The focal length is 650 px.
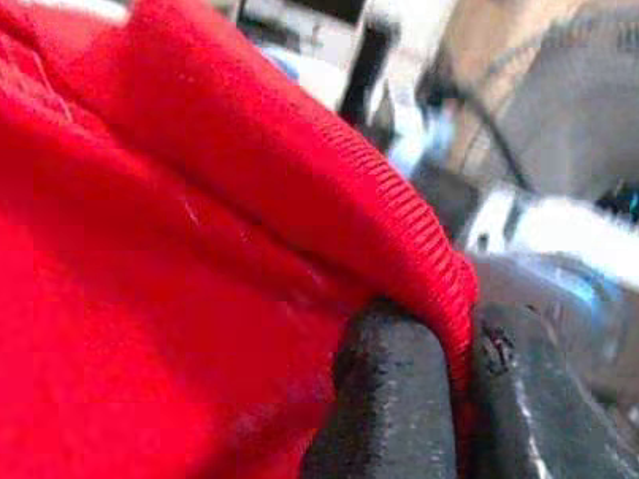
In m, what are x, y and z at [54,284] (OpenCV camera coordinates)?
(-0.044, 0.008, 0.114)

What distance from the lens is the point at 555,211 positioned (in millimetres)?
216

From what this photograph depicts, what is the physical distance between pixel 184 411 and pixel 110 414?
1.1 centimetres

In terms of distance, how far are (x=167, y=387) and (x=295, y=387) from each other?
22 mm

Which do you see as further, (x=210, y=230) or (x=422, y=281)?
(x=210, y=230)

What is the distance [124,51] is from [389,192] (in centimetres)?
5.9

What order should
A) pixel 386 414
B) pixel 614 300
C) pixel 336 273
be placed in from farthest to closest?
1. pixel 614 300
2. pixel 336 273
3. pixel 386 414

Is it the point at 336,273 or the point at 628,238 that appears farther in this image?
the point at 628,238

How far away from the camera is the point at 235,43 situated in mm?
103

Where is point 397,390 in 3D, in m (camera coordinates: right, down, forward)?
(0.008, 0.016, 0.066)

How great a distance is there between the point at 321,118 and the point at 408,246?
2.5 cm

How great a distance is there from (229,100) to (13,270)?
0.049 m

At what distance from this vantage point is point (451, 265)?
81mm

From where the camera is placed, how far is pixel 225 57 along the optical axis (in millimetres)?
100

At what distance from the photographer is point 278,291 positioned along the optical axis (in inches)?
4.02

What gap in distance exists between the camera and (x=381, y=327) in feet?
0.247

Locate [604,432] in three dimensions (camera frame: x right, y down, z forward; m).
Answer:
(0.029, 0.020, 0.061)

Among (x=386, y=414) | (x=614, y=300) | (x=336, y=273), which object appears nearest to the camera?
(x=386, y=414)

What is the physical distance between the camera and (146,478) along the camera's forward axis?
96mm

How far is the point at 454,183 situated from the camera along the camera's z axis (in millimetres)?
234

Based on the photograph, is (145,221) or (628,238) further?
(628,238)

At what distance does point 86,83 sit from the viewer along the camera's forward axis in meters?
0.125

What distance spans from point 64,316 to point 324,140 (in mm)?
54
